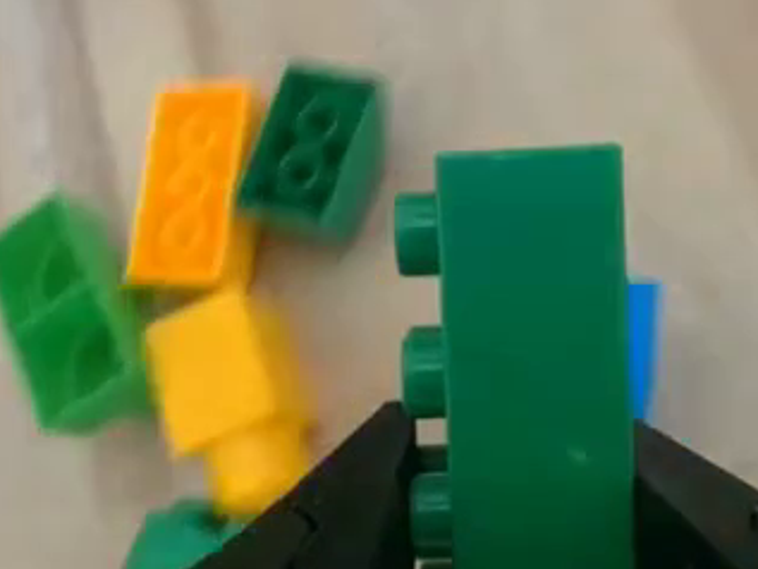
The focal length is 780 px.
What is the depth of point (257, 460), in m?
0.21
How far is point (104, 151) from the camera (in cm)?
27.3
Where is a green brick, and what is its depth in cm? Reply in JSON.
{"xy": [314, 163], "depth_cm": 22.7}
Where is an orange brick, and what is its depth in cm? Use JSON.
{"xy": [192, 237], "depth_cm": 23.1}
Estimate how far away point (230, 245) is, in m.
0.23
